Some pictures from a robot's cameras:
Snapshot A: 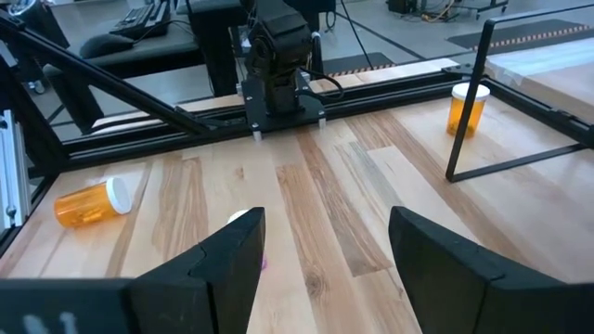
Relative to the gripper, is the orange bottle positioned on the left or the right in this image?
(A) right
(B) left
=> B
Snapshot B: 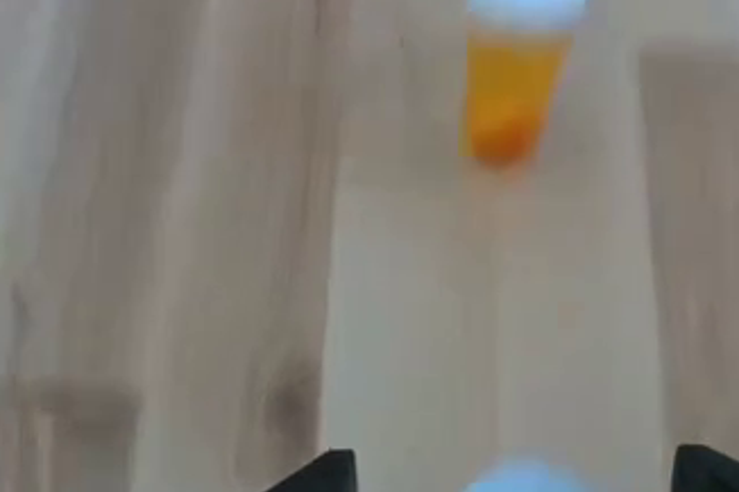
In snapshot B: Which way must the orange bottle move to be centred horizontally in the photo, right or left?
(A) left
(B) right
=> A
